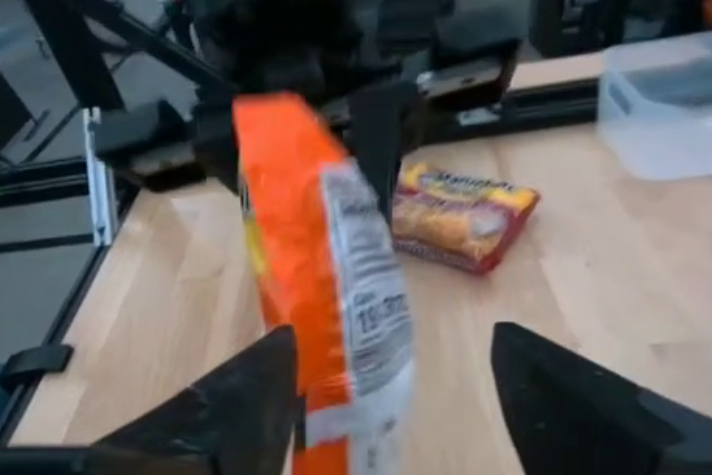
Need to align with the orange-yellow Maruchan packet at <331, 280>: what's my horizontal and vertical correction?
Left: 1.4 cm; up: 1.1 cm
Looking down the gripper's axis, how far ahead of the tips is the orange-yellow Maruchan packet at <331, 280>?
0.9 cm
